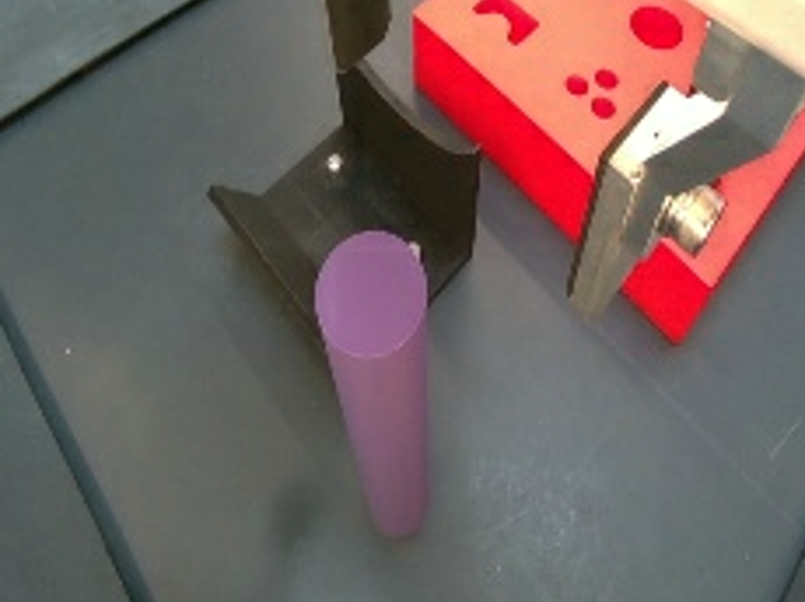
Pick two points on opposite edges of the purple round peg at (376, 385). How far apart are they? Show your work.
Actual size ≈ 2.8 cm
Edge pixels: (337, 385), (425, 385)
Size in pixels = 425 - 337 = 88 px
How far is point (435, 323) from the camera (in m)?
0.323
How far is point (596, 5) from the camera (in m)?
0.375
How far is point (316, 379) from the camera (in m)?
0.307
